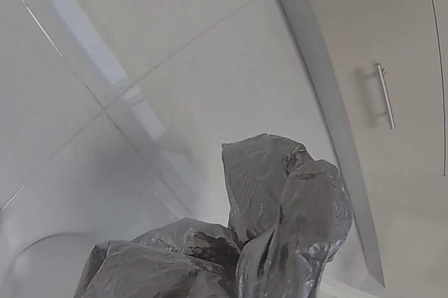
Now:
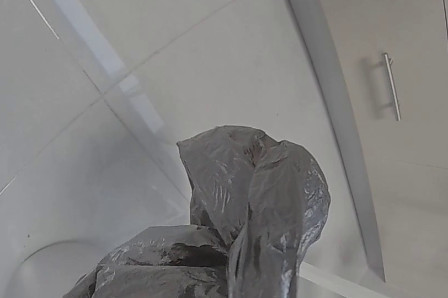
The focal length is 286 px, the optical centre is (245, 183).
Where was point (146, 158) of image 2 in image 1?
[147, 169]
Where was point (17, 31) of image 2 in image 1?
[22, 48]
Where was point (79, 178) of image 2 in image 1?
[83, 188]
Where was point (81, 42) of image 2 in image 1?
[84, 58]
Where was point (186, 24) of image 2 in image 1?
[184, 39]
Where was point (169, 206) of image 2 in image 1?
[170, 213]
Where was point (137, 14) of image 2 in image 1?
[137, 30]
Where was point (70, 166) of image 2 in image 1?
[74, 177]
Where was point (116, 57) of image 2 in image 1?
[117, 72]
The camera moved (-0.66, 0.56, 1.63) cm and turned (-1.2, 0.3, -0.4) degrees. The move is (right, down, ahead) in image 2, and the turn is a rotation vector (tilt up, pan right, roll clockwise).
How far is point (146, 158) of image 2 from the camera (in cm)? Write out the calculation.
Same point in image 1: (147, 169)
Lens distortion: small
Corrected for the turn = (147, 169) rotated by (1.2, -0.3, 0.4) degrees = (145, 162)
Shift in y = 162 − 158 = 4 px, too small to triangulate
Depth by eye ≈ 42.4 cm
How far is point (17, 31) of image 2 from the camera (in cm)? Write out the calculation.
Same point in image 1: (22, 48)
Lens distortion: too large to triangulate
Depth by eye ≈ 26.1 cm
